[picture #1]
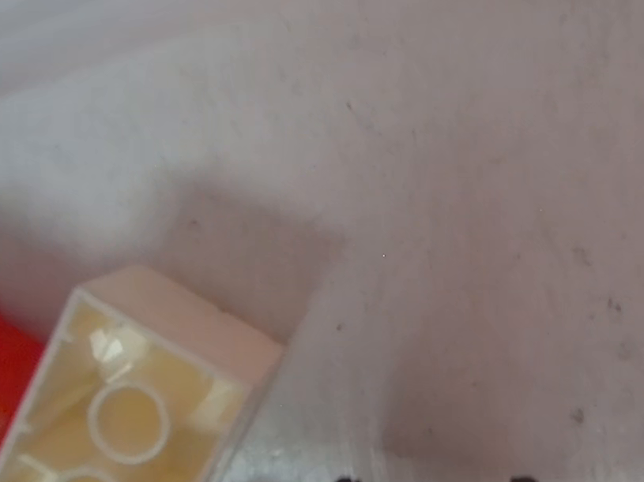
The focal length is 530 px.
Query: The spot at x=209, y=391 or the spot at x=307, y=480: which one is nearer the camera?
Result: The spot at x=209, y=391
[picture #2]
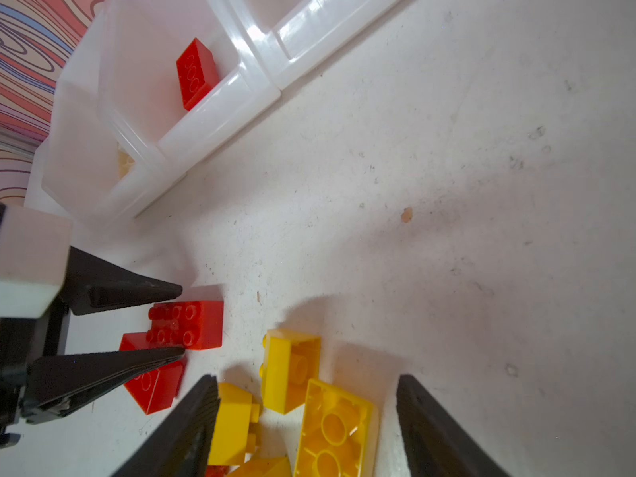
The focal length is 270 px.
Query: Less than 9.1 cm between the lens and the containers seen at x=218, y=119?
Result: No
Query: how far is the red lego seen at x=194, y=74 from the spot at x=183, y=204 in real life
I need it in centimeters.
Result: About 11.2 cm
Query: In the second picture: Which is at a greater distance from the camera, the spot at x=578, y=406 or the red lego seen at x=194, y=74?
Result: The red lego seen at x=194, y=74
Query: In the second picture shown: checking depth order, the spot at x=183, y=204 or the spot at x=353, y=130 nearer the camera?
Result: The spot at x=353, y=130
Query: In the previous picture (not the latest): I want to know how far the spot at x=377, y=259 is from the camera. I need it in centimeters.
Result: About 10.6 cm
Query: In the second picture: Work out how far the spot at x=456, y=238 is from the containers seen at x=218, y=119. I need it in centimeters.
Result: About 17.0 cm
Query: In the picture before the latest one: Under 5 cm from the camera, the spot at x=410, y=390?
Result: No
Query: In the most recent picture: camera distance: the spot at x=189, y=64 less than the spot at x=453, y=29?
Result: No
